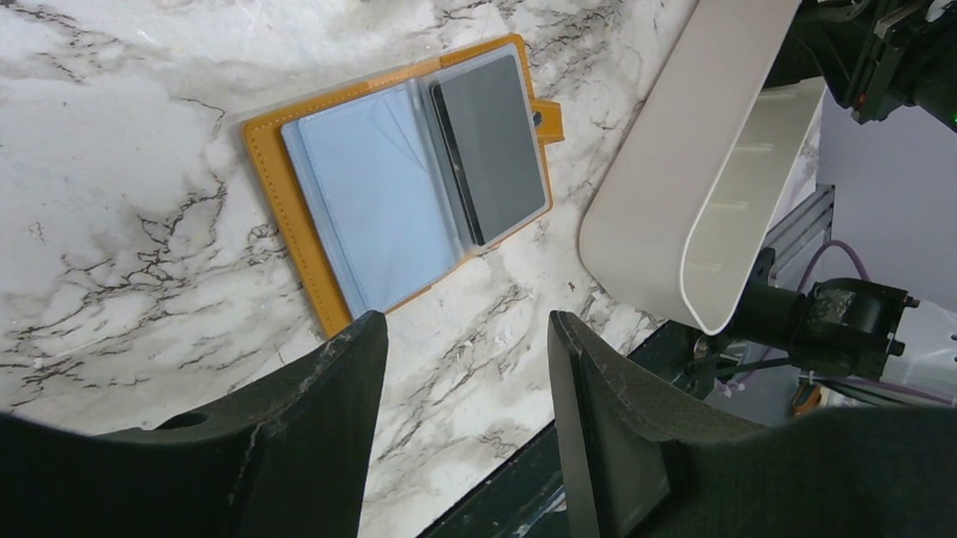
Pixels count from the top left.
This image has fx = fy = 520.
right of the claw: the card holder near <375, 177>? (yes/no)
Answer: No.
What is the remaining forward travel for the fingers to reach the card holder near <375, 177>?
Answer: Approx. 9cm.
